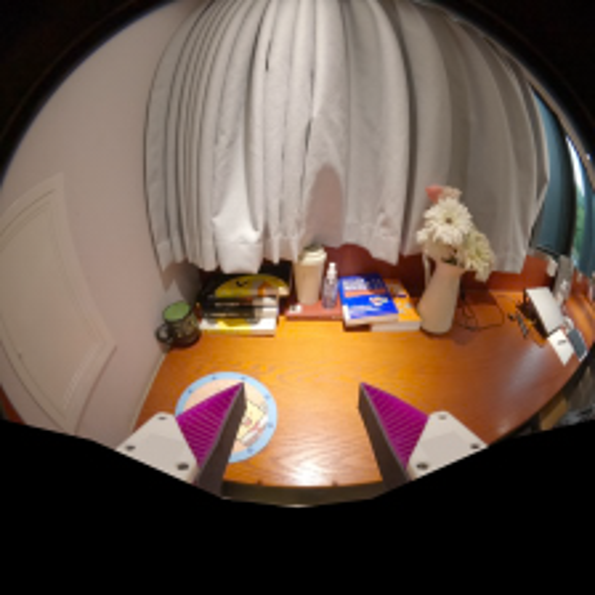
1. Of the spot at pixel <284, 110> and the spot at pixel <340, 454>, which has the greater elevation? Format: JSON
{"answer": "spot at pixel <284, 110>"}
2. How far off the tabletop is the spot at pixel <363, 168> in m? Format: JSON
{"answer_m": 0.398}
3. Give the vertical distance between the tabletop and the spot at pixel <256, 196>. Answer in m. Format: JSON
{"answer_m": 0.348}
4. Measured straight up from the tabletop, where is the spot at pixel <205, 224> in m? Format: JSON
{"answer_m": 0.302}
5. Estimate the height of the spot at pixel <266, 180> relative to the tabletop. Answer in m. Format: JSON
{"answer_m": 0.379}
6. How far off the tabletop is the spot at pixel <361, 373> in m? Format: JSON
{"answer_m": 0.000}
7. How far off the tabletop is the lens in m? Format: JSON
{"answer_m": 0.424}
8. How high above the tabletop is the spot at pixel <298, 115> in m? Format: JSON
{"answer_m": 0.520}
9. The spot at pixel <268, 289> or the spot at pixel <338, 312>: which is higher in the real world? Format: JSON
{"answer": "spot at pixel <268, 289>"}
